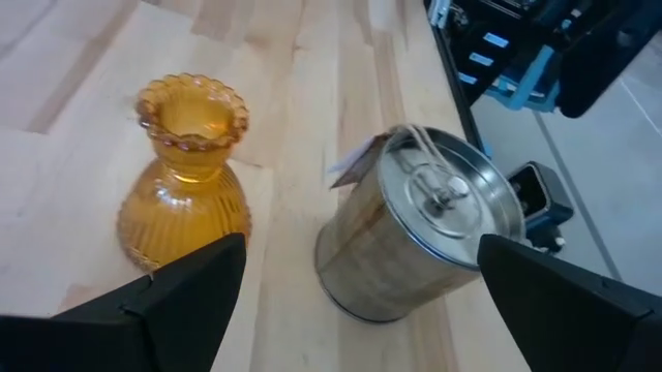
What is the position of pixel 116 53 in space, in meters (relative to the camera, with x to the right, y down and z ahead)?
(-0.154, -0.096, 0.234)

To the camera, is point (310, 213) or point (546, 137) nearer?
point (310, 213)

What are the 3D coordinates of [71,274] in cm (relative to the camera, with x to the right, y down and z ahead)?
(-12.2, 4.0, 15.4)

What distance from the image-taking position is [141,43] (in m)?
0.248

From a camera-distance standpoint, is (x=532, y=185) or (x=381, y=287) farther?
(x=532, y=185)

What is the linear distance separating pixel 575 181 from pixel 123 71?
2474 millimetres

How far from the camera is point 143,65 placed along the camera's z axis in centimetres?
23.7

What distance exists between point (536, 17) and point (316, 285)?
2.063ft

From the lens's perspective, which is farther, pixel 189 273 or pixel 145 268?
pixel 145 268

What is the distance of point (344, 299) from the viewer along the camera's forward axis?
189mm

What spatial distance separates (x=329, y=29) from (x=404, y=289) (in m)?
0.300

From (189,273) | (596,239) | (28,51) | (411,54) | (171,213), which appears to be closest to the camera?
(189,273)

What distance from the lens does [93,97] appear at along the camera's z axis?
0.684ft

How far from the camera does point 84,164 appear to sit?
184 millimetres

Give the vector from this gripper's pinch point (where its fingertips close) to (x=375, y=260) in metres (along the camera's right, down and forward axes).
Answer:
(0.010, 0.014, 0.047)

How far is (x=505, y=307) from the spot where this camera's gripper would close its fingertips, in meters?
0.044

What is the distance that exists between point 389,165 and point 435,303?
119 mm

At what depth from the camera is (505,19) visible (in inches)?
22.24

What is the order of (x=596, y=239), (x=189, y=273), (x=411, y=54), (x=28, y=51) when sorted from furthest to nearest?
1. (x=596, y=239)
2. (x=411, y=54)
3. (x=28, y=51)
4. (x=189, y=273)

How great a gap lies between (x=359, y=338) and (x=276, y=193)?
102mm

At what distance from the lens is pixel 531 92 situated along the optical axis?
1.300 meters

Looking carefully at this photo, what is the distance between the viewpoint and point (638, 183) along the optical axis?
2.392 metres

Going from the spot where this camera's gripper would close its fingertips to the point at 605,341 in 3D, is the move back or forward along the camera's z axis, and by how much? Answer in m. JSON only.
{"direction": "back", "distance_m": 0.046}

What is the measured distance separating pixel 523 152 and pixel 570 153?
51.1cm

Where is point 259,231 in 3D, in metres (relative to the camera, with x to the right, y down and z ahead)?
(-0.045, 0.026, 0.202)

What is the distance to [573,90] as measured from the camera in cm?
122.2

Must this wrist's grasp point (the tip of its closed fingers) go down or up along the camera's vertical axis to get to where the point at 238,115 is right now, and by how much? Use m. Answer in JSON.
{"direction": "up", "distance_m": 0.048}
